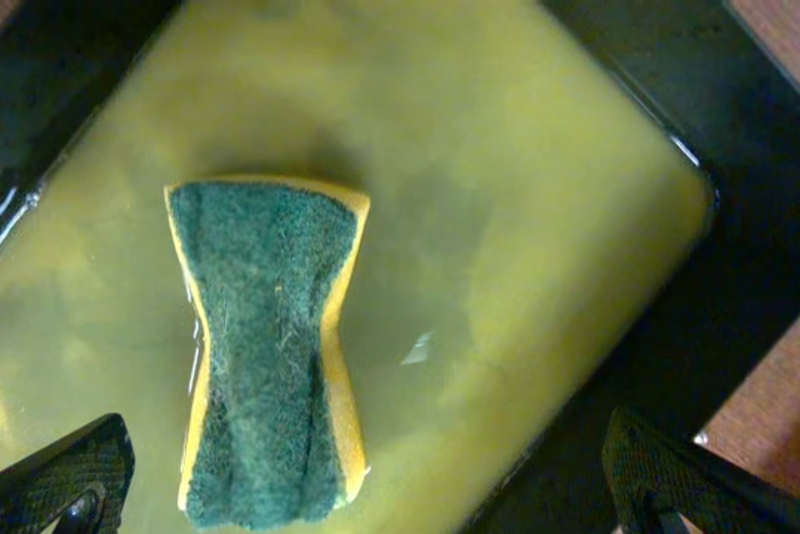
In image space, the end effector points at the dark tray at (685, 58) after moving up.
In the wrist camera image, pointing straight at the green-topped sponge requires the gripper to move up.
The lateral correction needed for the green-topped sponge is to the left.
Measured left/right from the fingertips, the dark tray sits 8.7 centimeters to the right.
